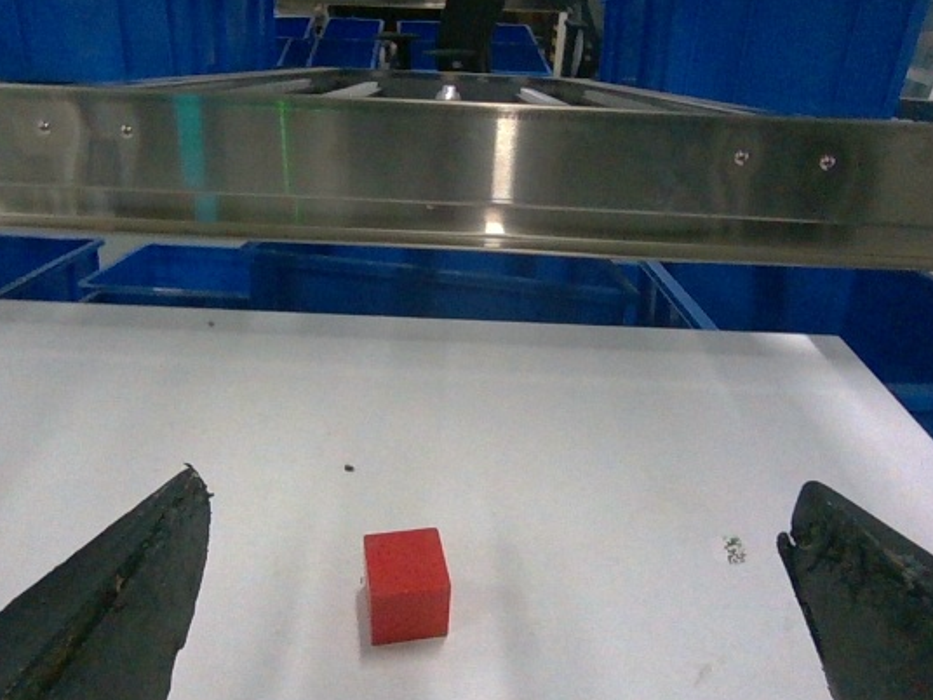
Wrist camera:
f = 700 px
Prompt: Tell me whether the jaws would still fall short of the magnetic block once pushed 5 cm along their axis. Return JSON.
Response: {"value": true}

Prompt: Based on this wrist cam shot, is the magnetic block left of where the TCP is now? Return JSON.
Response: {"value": true}

